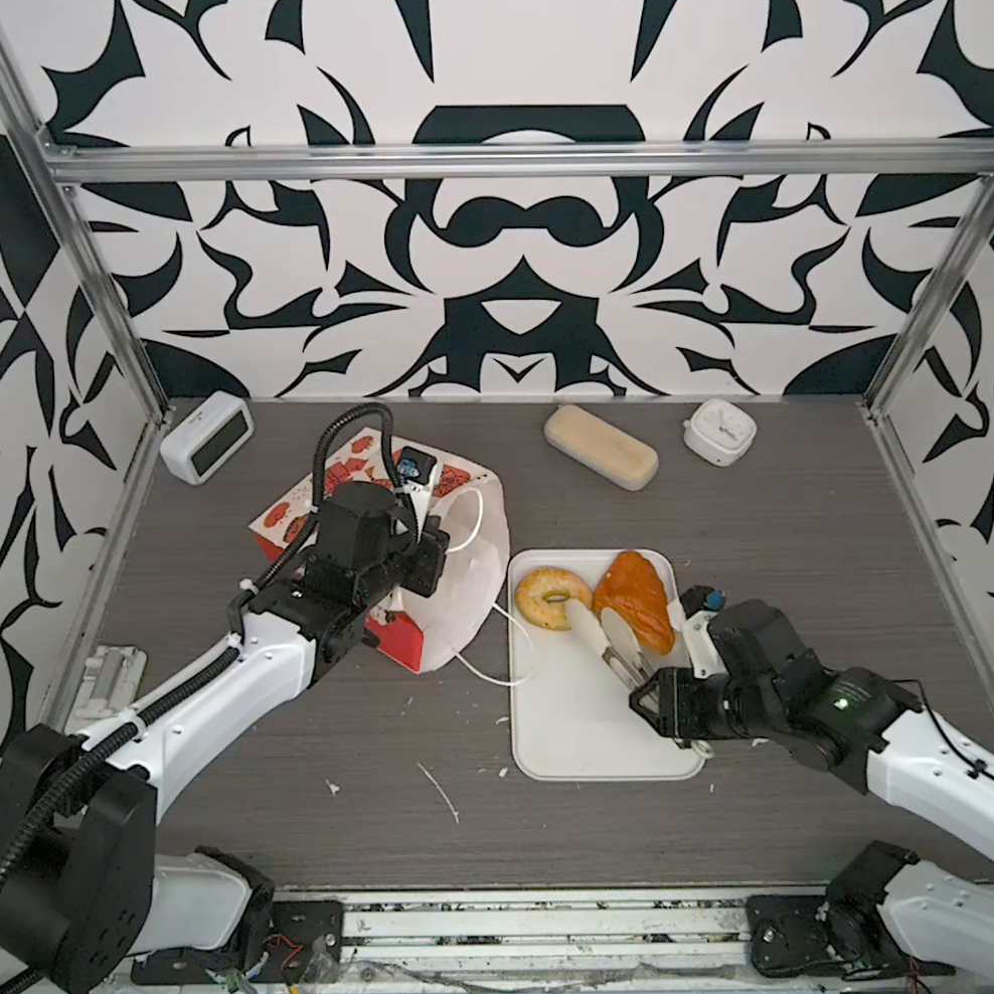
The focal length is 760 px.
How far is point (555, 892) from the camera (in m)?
0.79
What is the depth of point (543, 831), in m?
0.82
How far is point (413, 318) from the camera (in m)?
1.15
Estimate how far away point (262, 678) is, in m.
0.55
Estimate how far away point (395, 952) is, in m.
0.75
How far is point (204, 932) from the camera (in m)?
0.61
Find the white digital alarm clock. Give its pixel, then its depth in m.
(218, 431), 1.100 m
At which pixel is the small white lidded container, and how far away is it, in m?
(716, 430), 1.153 m
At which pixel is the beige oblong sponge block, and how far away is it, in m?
(601, 447), 1.127 m
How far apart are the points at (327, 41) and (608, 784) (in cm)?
90.6
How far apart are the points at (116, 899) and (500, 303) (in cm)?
89.3
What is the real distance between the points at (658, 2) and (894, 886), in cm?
89.3
